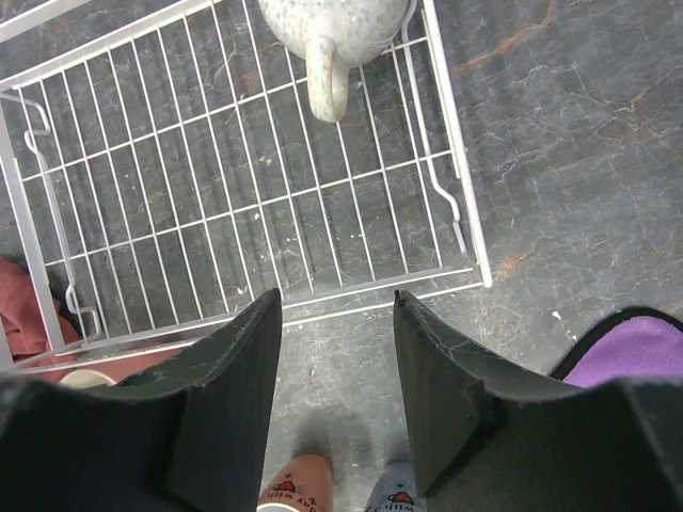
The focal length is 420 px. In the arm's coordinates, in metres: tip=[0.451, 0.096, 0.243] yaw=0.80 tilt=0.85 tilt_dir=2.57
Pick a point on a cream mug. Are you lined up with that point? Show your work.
Cream mug: at (337, 34)
Where the gripper would land, going straight down: (396, 260)
Error right in the picture ~ -0.021 m
Error up in the picture ~ 0.140 m
Picture right, in the arm's axes = (cos(yaw), sin(yaw)) = (cos(0.80), sin(0.80)) = (0.697, 0.717)
Picture up, in the arm's axes = (-sin(yaw), cos(yaw)) = (-0.717, 0.697)
Move = error right * picture right + error up * picture up = -0.021 * (0.697, 0.717) + 0.140 * (-0.717, 0.697) = (-0.115, 0.083) m
Target = tip + move = (0.451, 0.096) + (-0.115, 0.083) = (0.336, 0.179) m
Length of the move = sqrt((-0.115)**2 + 0.083**2) = 0.142 m
Lined up (within 0.02 m)? 0.142 >= 0.02, so no
